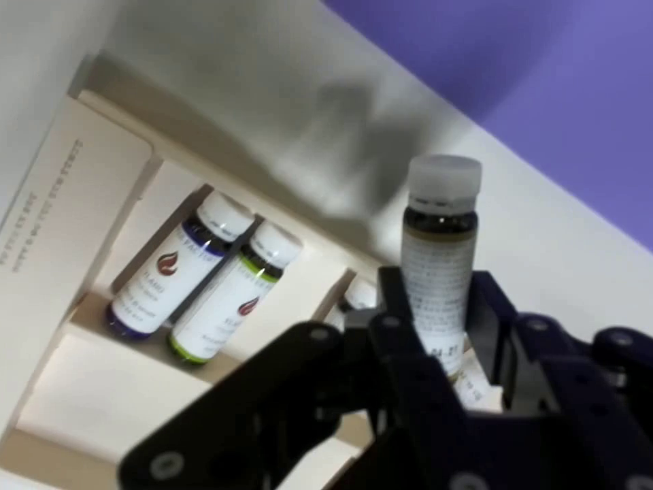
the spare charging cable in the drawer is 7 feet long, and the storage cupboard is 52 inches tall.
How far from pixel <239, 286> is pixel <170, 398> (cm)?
8.8 cm
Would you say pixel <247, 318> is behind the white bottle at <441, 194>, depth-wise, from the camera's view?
yes
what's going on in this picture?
a black gripper is holding a small dark bottle with a white cap and label above a pale box with more little bottles in it.
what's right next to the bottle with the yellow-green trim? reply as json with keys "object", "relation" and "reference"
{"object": "bottle with blue trim", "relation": "next to", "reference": "bottle with yellow-green trim"}
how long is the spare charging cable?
7 feet
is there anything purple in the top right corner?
yes, there's a purple area up there.
